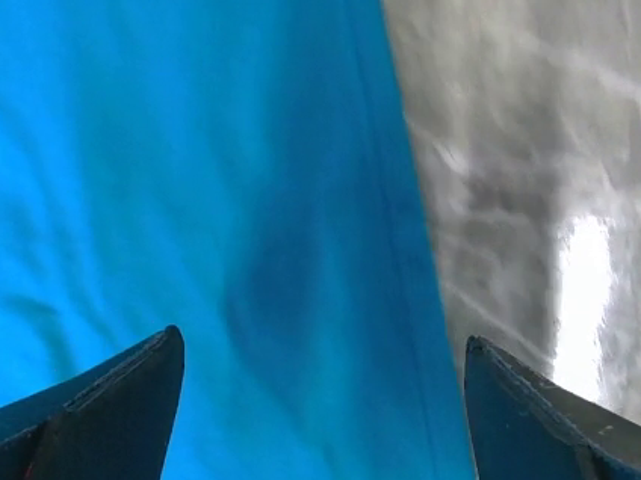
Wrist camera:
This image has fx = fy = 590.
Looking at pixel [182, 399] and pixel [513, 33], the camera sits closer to pixel [513, 33].
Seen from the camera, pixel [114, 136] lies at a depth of 175 millimeters.
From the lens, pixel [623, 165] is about 147 millimeters away.
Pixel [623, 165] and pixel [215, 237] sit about 111 millimeters from each other.
